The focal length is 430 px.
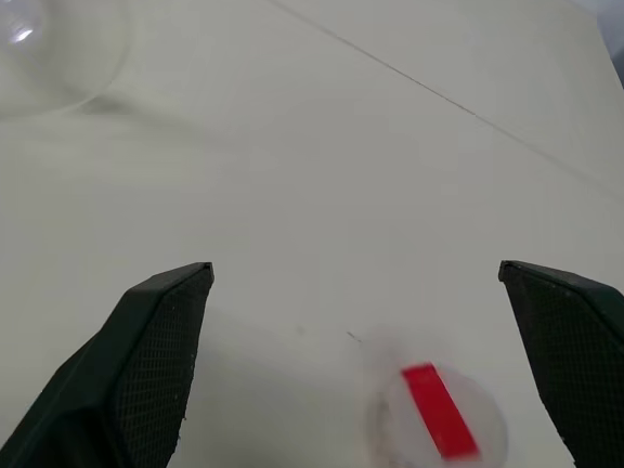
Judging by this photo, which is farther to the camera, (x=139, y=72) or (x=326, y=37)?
(x=326, y=37)

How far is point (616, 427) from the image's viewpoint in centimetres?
6.4

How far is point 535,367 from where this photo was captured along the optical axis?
8.8cm

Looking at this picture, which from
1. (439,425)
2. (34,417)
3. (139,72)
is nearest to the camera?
(34,417)

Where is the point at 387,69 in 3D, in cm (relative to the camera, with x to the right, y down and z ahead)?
(5.4, -11.7, 30.5)

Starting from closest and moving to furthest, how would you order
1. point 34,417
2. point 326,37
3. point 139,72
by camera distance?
point 34,417
point 139,72
point 326,37

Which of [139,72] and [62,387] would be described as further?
[139,72]

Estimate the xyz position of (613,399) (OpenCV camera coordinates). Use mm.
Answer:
(46, 25, 64)

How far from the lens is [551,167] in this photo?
0.315 meters

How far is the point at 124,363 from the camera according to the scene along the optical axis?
0.061 m

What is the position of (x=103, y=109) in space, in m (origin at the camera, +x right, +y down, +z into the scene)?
(-0.091, -0.054, 0.186)

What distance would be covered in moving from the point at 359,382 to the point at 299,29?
0.235 meters

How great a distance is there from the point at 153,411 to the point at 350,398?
93mm

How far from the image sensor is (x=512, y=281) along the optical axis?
0.096 m

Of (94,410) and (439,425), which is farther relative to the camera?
(439,425)

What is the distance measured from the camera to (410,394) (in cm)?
15.3

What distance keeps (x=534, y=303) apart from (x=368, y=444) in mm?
81

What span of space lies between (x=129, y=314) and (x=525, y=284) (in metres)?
0.078

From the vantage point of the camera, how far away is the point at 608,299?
0.071 meters

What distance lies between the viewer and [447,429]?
14.3cm

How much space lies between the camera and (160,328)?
0.236 feet

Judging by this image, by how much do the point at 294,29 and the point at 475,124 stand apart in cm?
14.4
